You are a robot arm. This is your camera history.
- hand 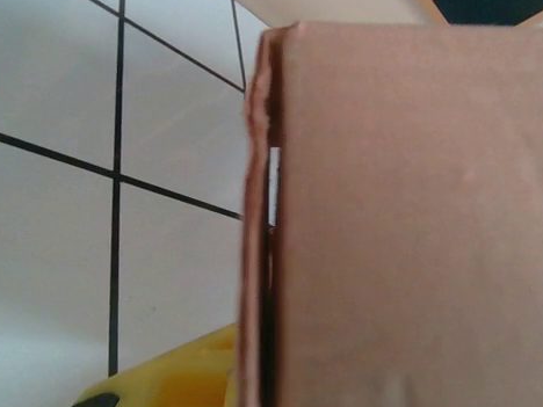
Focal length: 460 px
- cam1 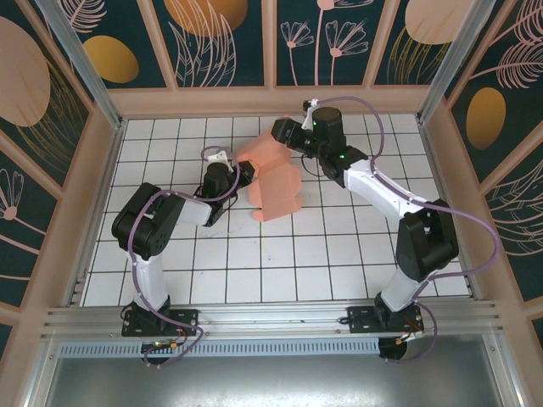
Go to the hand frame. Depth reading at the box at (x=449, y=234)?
About 6 centimeters

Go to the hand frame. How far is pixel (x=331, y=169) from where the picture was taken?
About 6 centimeters

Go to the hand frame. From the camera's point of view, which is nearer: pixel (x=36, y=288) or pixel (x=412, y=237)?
Pixel (x=412, y=237)

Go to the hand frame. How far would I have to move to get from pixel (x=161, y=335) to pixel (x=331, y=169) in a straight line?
About 15 centimeters

